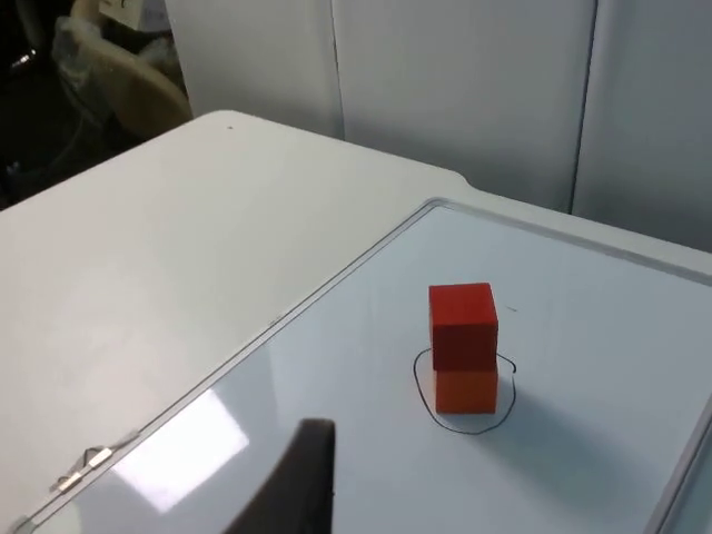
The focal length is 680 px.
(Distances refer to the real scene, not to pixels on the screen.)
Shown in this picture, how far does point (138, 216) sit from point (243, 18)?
41.9 centimetres

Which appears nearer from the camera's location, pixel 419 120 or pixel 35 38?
pixel 419 120

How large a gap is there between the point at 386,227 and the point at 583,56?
11.53 inches

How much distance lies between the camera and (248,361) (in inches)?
25.38

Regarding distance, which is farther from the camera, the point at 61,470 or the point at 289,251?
the point at 289,251

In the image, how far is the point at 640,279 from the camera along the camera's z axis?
69.3 cm

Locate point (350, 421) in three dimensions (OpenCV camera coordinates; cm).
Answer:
(-0.3, 11.4, 57.2)

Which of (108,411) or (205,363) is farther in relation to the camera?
(205,363)

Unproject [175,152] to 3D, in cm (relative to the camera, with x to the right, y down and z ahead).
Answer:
(-27.4, -20.4, 103.8)

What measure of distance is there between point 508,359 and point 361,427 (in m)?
0.152

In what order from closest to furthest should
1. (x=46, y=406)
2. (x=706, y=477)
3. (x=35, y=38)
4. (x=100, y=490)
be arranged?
(x=706, y=477)
(x=100, y=490)
(x=46, y=406)
(x=35, y=38)

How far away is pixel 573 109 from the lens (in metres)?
0.813

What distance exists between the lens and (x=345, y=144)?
3.348 ft

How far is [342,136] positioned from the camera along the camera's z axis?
3.601ft

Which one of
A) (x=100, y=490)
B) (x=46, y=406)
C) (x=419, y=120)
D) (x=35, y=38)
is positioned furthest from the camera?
(x=35, y=38)

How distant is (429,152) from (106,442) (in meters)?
0.618

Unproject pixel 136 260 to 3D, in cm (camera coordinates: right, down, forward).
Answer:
(-25.9, -3.1, 80.7)

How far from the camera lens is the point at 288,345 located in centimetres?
65.8

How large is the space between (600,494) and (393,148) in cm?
66.3

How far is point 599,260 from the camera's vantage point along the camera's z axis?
2.380ft

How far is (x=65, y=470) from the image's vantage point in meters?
0.560

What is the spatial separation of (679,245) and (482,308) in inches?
13.50

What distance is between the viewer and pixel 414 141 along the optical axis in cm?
100.4
